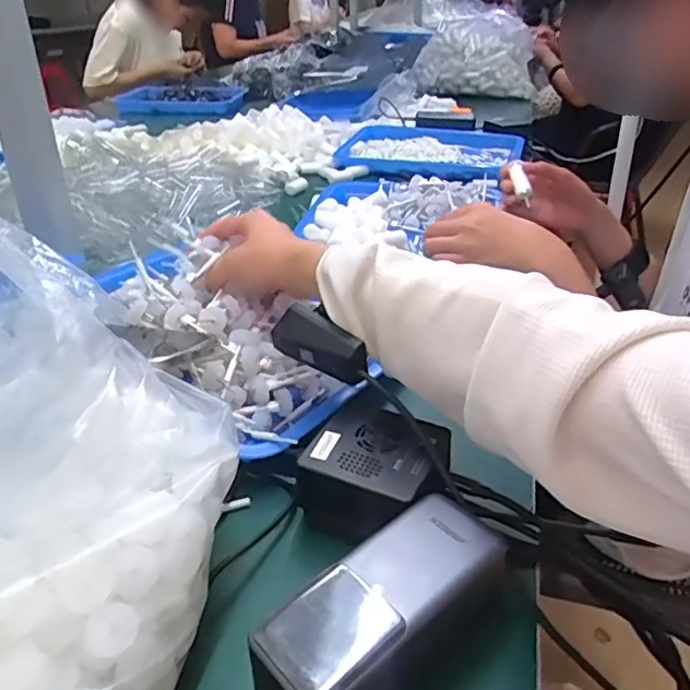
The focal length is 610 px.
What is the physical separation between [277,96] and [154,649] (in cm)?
168.2

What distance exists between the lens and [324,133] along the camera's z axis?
1.213 meters

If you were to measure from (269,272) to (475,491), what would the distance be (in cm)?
22.9

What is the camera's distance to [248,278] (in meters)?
0.500

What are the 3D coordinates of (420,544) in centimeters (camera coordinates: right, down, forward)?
(3.9, 10.1, 31.5)

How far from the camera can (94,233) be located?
740mm

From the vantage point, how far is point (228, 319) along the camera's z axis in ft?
1.633

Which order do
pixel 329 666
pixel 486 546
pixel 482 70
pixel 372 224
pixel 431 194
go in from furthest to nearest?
pixel 482 70
pixel 431 194
pixel 372 224
pixel 486 546
pixel 329 666

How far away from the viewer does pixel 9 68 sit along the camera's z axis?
0.490 meters

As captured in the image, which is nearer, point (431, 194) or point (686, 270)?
point (686, 270)

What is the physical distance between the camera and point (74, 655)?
257 millimetres

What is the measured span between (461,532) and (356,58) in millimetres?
1723

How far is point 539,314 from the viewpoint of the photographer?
0.283m

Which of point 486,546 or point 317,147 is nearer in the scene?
point 486,546

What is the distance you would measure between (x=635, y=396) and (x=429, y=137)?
1110 mm

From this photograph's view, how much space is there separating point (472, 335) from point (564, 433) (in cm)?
7.5

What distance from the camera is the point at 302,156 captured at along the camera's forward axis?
1.119 meters

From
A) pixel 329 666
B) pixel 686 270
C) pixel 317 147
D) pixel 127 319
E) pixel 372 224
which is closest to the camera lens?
pixel 329 666

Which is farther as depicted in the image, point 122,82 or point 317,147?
point 122,82

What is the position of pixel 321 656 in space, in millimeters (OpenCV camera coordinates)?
(-10, 132, 266)

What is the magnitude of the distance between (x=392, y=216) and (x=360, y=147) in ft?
1.154

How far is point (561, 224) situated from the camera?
79.7 cm

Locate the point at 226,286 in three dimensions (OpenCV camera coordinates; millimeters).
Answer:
(-100, -50, 521)
